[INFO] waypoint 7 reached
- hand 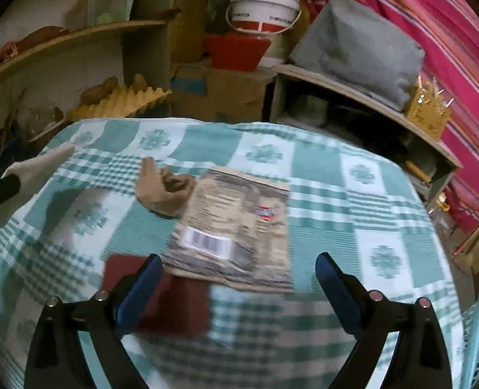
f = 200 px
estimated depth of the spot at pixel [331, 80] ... 56.8 centimetres
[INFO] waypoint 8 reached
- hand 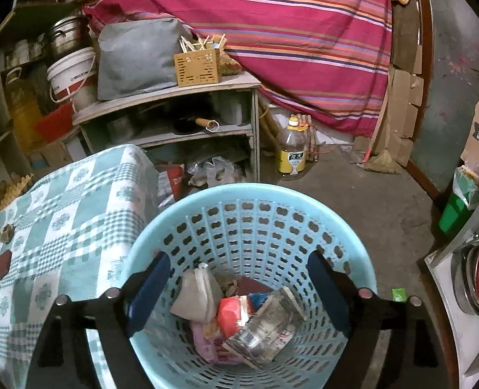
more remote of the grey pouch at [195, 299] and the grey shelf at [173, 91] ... the grey shelf
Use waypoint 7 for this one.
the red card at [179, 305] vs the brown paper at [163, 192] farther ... the brown paper
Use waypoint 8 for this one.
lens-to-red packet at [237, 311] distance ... 24.6 centimetres
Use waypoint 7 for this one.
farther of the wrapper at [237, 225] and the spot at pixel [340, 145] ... the spot at pixel [340, 145]
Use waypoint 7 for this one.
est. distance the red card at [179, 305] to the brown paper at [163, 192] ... 8.9 centimetres
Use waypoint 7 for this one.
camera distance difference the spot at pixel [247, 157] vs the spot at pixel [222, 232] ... 10.8 centimetres
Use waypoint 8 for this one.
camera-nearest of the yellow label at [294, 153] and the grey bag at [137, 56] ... the grey bag
